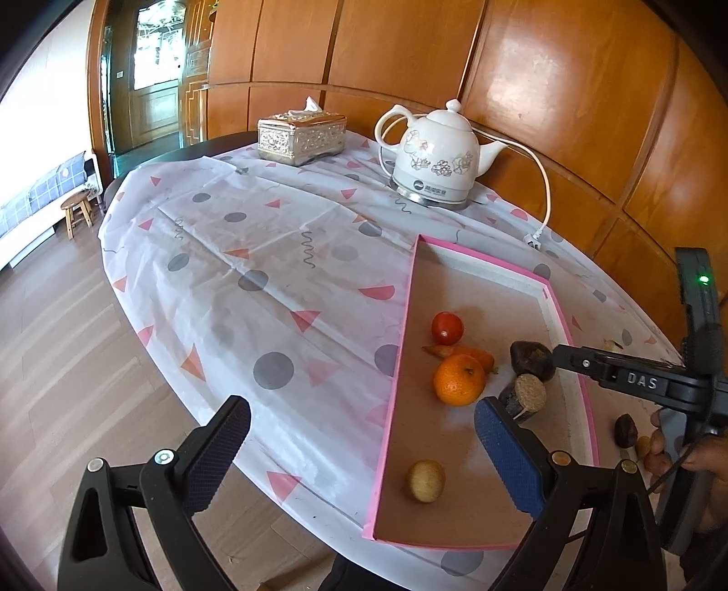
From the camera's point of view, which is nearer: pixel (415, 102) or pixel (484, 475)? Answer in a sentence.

Between pixel (415, 102) and pixel (484, 475), the one that comes first in depth is pixel (484, 475).

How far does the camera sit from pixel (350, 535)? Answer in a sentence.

From the viewpoint of this photo, pixel (350, 535) is 14.7 centimeters away.

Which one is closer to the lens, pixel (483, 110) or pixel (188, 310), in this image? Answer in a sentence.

When pixel (483, 110) and pixel (188, 310) are compared by distance to the camera, the closer is pixel (188, 310).

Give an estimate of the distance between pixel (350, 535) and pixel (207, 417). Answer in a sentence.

Measured in 3D, the distance from pixel (350, 535) to pixel (207, 417) is 14.3 centimeters.

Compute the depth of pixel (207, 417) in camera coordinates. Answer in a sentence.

Pixel (207, 417) sits 19.2 centimeters from the camera.

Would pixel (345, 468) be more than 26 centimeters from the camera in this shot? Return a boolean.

False

